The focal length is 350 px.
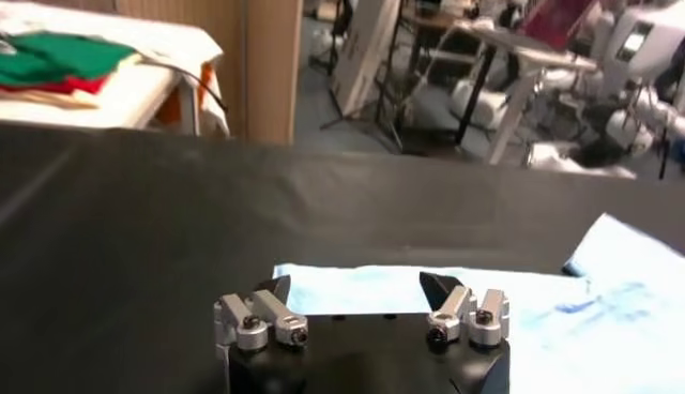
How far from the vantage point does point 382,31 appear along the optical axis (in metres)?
2.166

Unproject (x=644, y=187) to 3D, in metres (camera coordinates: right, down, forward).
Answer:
(0.485, -0.017, 0.559)

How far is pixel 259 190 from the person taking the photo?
390 mm

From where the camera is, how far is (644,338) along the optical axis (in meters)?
0.299

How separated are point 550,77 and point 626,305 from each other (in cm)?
189.5

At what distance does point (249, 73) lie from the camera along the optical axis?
168.4 centimetres

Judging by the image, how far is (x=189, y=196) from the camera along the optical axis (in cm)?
36.3

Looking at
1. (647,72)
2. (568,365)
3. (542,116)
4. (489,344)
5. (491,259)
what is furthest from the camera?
(542,116)

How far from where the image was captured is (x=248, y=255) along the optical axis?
1.029 ft

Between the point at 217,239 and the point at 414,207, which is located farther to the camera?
the point at 414,207

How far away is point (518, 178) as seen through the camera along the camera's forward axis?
511mm

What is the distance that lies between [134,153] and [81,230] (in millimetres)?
130

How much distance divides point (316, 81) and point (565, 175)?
2.821 meters

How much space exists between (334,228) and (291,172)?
0.105 meters

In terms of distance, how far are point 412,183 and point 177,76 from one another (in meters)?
0.542

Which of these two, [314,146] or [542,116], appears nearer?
[314,146]

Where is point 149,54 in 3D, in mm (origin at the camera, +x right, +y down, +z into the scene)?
(-366, -272, 658)

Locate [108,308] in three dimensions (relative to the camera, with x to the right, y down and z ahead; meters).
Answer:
(-0.170, 0.080, 0.253)

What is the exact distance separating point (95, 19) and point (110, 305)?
0.700m

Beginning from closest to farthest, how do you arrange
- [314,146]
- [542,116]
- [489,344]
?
1. [489,344]
2. [314,146]
3. [542,116]

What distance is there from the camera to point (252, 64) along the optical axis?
164.5 cm

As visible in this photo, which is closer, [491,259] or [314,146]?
[491,259]

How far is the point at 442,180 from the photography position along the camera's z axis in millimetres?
471
